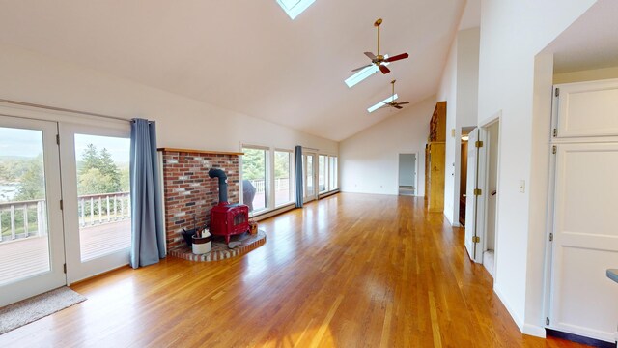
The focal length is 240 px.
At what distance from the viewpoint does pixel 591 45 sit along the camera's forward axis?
5.63 ft

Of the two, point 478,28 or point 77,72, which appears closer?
point 77,72

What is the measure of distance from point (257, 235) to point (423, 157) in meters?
8.20

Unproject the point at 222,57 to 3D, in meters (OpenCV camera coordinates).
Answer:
(-1.22, -1.65, 3.35)

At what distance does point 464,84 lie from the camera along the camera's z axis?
16.6 ft

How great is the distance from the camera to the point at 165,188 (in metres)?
3.58

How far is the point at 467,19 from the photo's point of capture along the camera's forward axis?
459 centimetres

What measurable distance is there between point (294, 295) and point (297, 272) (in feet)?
1.80

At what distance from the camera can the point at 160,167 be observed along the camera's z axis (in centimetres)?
353

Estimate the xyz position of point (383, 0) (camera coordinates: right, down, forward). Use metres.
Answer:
(1.04, -2.41, 3.29)

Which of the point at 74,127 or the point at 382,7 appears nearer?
the point at 74,127

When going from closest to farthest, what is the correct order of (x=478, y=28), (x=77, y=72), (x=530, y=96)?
1. (x=530, y=96)
2. (x=77, y=72)
3. (x=478, y=28)

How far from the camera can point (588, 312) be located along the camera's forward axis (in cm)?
184

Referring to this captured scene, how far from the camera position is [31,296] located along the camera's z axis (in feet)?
7.98

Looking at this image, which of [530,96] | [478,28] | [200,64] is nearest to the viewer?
[530,96]

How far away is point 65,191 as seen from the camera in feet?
8.70

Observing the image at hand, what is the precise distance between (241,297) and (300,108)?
470 centimetres

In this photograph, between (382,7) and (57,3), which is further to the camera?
(382,7)

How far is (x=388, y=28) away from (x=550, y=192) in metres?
3.42

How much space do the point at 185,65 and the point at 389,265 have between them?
3939 millimetres

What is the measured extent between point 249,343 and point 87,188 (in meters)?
2.74

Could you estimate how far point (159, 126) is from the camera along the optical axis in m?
3.51

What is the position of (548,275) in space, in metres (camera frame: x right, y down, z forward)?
(1.94, 0.82, 1.91)
